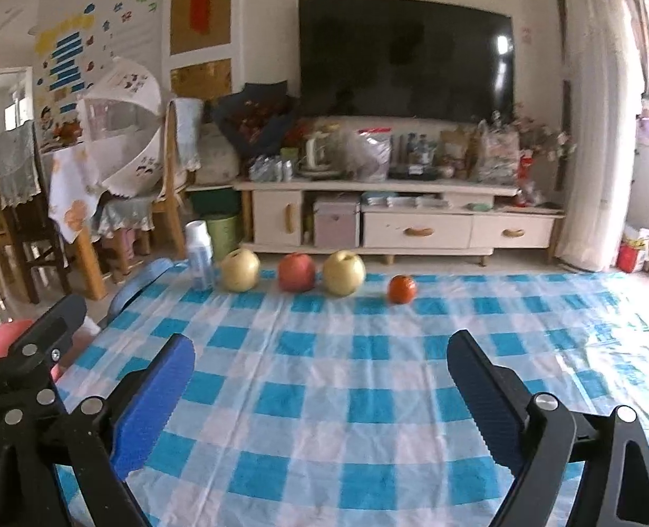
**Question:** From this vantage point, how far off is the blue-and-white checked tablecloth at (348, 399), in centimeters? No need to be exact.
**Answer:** 38 cm

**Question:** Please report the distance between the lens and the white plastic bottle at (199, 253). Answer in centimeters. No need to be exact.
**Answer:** 58 cm

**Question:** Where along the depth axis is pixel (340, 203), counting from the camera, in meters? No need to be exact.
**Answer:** 1.51 m

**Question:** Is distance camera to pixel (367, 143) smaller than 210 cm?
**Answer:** Yes

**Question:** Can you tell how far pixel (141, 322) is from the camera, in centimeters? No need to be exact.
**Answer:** 51 cm

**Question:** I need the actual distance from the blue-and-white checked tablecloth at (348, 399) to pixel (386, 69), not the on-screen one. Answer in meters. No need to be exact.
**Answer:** 1.63 m

